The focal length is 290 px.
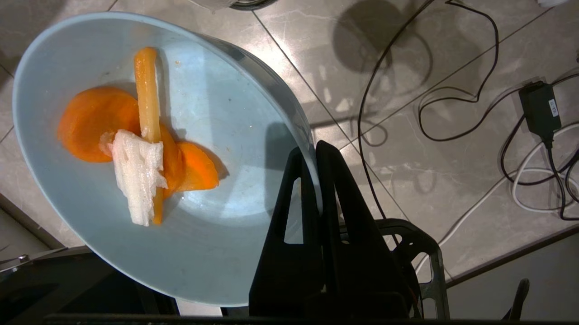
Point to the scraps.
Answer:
(140, 149)

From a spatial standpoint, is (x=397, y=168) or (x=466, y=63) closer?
(x=466, y=63)

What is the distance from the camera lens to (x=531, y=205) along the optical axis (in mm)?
777

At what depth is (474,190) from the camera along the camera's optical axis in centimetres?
77.4

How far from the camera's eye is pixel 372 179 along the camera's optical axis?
78.8 centimetres

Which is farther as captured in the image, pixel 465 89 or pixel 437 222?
pixel 437 222

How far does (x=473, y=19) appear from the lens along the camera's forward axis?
62.7 centimetres

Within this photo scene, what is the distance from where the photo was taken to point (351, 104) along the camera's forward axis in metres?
0.713

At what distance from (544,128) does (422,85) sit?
0.295 metres

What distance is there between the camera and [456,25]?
633mm

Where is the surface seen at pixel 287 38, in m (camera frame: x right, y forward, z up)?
(-0.009, 0.668, 0.287)

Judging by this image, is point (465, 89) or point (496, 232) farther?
point (496, 232)

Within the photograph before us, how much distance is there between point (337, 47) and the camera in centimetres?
66.7

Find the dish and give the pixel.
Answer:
[212,253]

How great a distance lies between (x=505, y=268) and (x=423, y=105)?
53.9 centimetres

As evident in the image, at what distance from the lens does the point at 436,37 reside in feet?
2.118

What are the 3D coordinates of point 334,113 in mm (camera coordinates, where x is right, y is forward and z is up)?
(109, 724, 124)

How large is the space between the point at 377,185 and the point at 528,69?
0.430 m

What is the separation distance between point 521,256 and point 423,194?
347 mm
